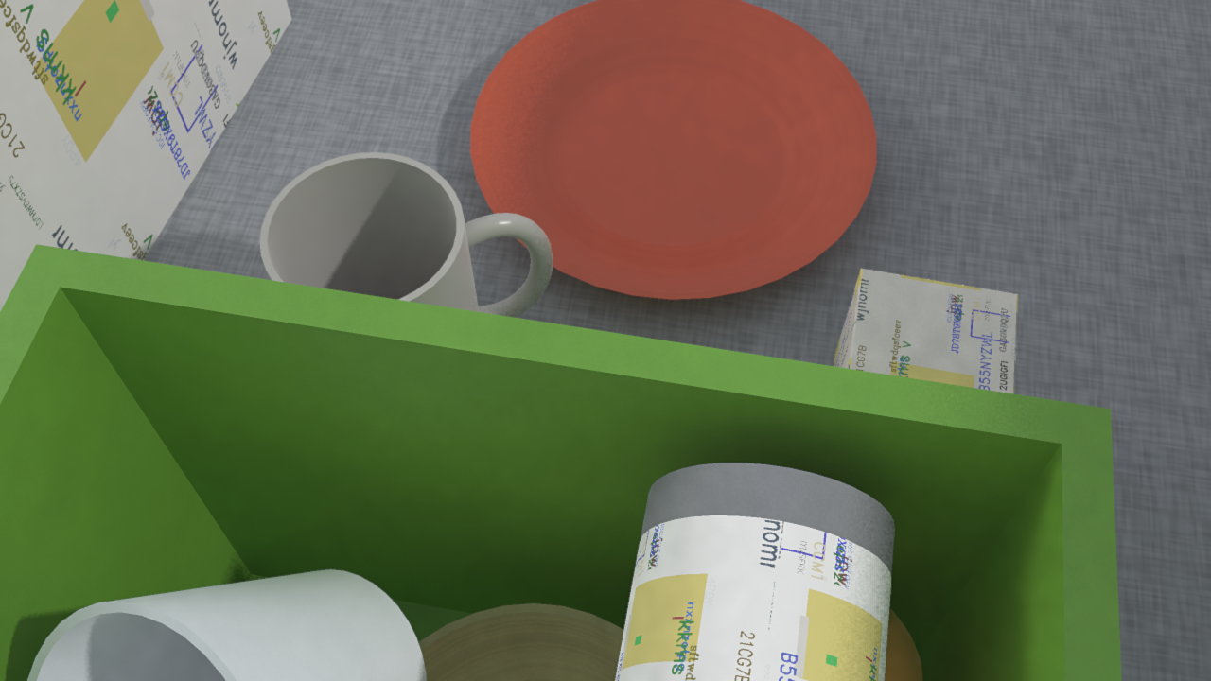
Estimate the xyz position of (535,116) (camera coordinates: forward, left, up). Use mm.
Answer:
(656, 37, 119)

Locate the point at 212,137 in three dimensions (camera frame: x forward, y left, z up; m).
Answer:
(0.654, 0.209, 0.108)

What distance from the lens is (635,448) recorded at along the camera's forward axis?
0.363 metres

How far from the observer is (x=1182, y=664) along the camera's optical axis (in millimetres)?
509

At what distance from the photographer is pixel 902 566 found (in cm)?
39.8

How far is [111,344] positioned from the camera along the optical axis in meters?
0.368

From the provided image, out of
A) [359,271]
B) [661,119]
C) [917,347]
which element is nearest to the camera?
[917,347]

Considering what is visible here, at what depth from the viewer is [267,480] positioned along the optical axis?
0.435 metres

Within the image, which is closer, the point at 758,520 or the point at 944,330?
the point at 758,520

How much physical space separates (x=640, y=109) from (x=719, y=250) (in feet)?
0.342

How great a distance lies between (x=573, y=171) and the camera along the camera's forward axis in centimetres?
64.4

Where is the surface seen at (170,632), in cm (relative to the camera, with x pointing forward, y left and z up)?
(36.5, 12.9, -8.7)

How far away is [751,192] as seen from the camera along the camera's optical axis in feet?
2.088

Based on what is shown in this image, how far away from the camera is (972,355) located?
504 mm

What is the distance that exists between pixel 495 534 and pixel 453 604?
0.087 metres

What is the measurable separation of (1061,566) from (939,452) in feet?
0.148

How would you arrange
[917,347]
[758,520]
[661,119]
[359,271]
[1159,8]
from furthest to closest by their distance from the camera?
[1159,8]
[661,119]
[359,271]
[917,347]
[758,520]

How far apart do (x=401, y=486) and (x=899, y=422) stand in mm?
177

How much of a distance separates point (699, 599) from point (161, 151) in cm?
41.9

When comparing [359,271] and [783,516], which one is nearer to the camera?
[783,516]

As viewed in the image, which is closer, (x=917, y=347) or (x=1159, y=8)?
(x=917, y=347)

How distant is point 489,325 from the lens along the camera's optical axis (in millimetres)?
336

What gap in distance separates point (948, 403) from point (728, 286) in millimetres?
266
